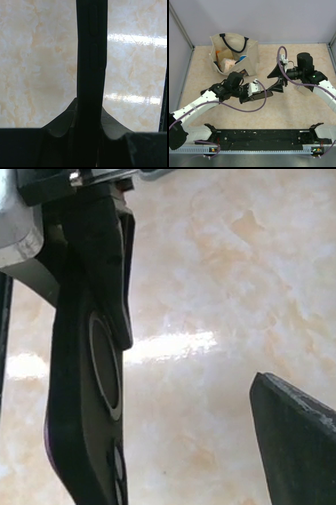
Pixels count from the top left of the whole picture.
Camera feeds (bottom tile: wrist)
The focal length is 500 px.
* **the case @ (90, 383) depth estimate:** 20.7 cm.
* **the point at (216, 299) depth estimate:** 46.3 cm.
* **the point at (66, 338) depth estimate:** 20.6 cm.
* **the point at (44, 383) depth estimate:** 44.9 cm.
